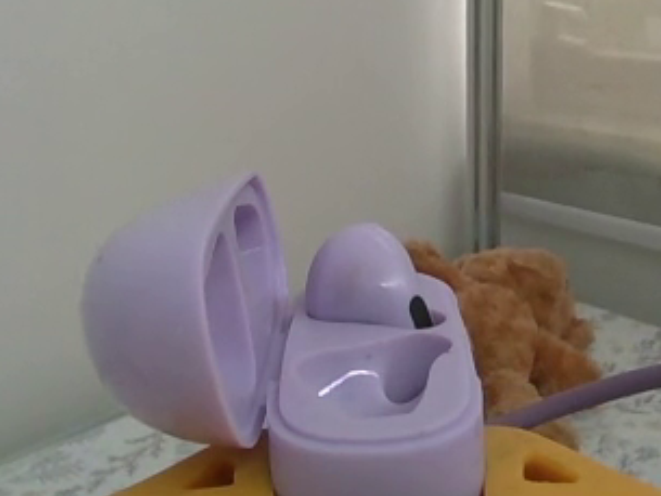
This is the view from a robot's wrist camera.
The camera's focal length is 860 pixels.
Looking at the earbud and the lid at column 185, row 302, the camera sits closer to the lid.
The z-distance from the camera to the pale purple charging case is 9 cm.
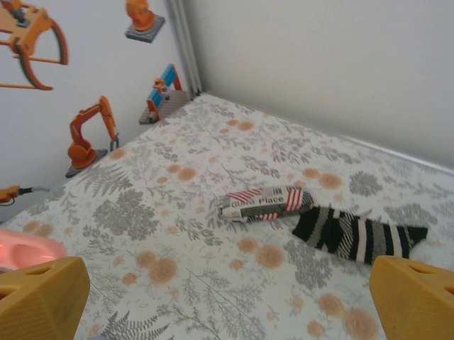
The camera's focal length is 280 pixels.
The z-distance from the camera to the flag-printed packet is 47 cm.
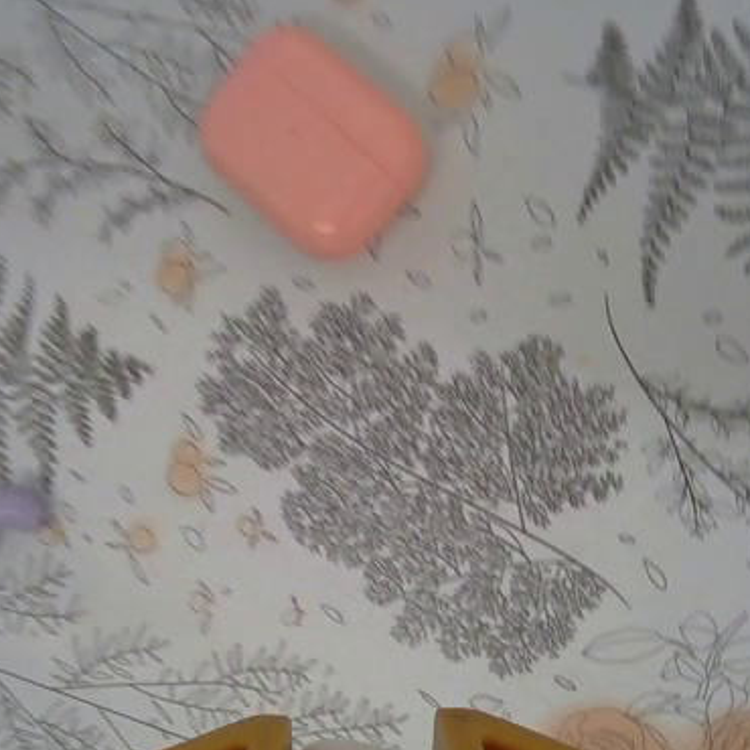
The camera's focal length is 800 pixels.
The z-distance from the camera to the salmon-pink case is 20 cm.
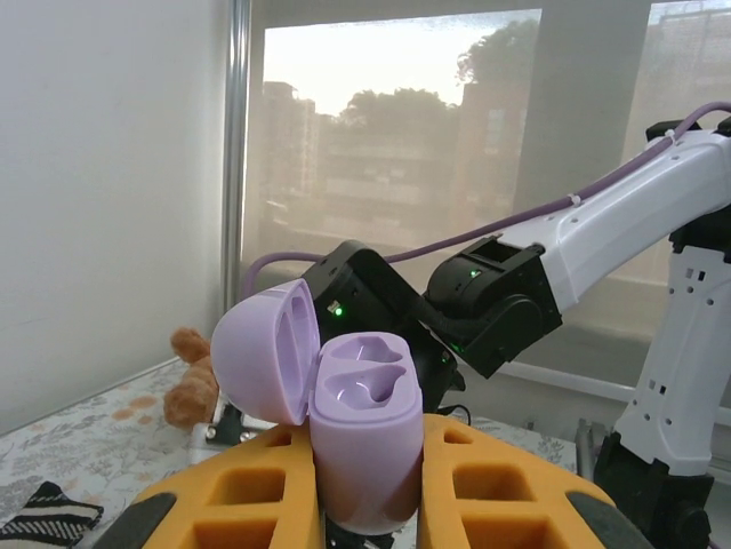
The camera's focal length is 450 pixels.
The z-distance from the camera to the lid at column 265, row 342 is 8 cm.
